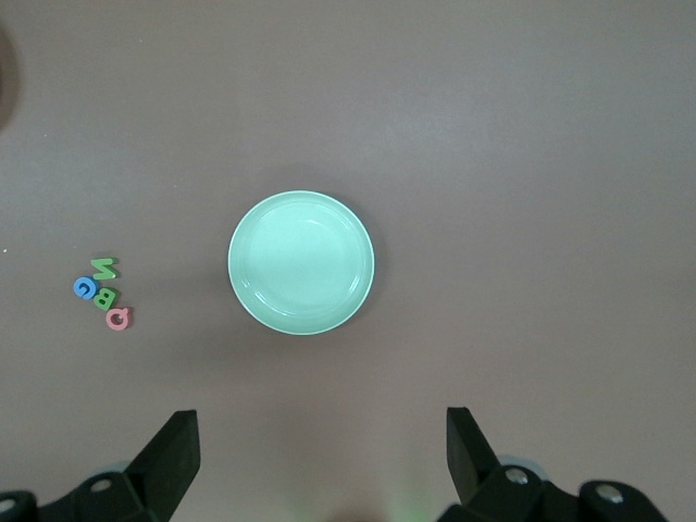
The estimated depth of the light green plate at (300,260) from the camera is 59 cm.
The horizontal offset in the image from the tool tip to the light green plate is 5 cm to the left.
